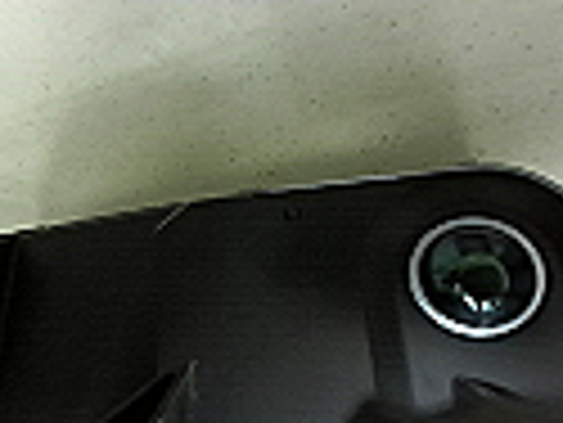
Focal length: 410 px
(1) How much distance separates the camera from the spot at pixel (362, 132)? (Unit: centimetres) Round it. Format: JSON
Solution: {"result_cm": 51}
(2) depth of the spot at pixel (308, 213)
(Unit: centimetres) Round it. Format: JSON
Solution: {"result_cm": 22}
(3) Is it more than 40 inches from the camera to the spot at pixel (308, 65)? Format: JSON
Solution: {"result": false}
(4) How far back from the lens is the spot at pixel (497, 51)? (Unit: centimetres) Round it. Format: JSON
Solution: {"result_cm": 47}
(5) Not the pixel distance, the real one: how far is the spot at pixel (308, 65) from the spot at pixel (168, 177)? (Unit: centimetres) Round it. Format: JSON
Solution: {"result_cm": 25}
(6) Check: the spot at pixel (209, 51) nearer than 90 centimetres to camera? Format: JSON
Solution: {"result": true}
